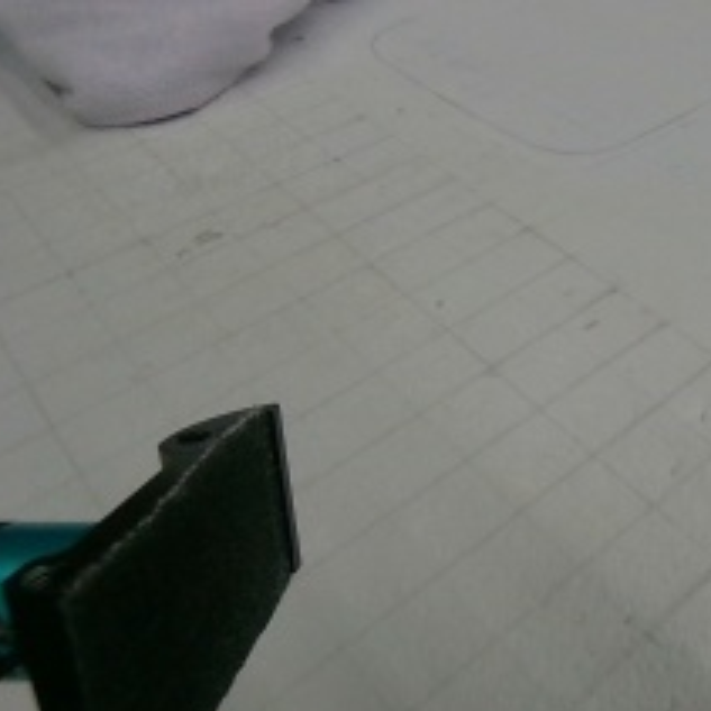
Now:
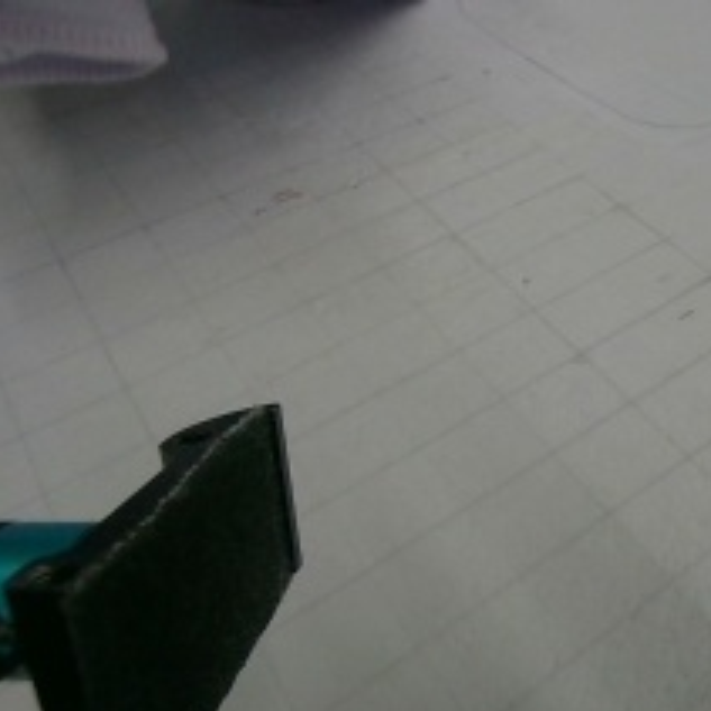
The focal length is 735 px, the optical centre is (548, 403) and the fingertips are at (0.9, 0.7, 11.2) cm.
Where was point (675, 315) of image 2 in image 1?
[581, 326]
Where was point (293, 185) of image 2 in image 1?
[214, 226]
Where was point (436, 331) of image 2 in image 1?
[354, 355]
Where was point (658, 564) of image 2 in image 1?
[567, 554]
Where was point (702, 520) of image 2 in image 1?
[607, 511]
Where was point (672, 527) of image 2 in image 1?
[579, 519]
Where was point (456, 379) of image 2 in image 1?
[374, 398]
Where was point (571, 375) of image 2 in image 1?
[483, 388]
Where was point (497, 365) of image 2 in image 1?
[413, 383]
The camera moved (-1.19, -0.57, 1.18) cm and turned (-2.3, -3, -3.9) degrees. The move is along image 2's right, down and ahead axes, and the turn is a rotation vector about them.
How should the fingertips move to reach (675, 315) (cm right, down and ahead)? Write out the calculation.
Same point in image 1: (581, 326)
Lens distortion: small
With the camera's turn undone = (581, 326) rotated by (2.3, 3, 3.9) degrees = (626, 299)
Parallax in x = 626 - 675 = -49 px
Pixels from centre = 626 - 548 = 78 px
Depth = (focal length * move right - pixels from centre * move ahead) / parallax = (735 * (-1.19) - 78 * 1.18) / (-49) = (-874.65 - 92.04) / (-49) = -966.69 / (-49) = 19.7 cm
Right of the camera = (x - centre x) * depth / focal length = (675 - 548) * 19.7 / 735 = 3.4 cm
Down from the camera = (y - centre y) * depth / focal length = (315 - 403) * 19.7 / 735 = -2.4 cm
Offset = (right, down, depth) - fingertips = (3.4, -2.4, 19.7) - (0.9, 0.7, 11.2) = (2.5, -3.1, 8.5) cm
Between the fingers? no
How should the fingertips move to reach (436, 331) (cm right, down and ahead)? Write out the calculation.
Same point in image 1: (354, 355)
Lens distortion: small
With the camera's turn undone = (354, 355) rotated by (2.3, 3, 3.9) degrees = (399, 314)
Parallax in x = 399 - 436 = -37 px
Pixels from centre = 399 - 548 = -149 px
Depth = (focal length * move right - pixels from centre * move ahead) / parallax = (735 * (-1.19) - (-149) * 1.18) / (-37) = (-874.65 - (-175.82)) / (-37) = -698.83 / (-37) = 18.9 cm
Right of the camera = (x - centre x) * depth / focal length = (436 - 548) * 18.9 / 735 = -2.9 cm
Down from the camera = (y - centre y) * depth / focal length = (331 - 403) * 18.9 / 735 = -1.9 cm
Offset = (right, down, depth) - fingertips = (-2.9, -1.9, 18.9) - (0.9, 0.7, 11.2) = (-3.8, -2.6, 7.7) cm
Between the fingers? no
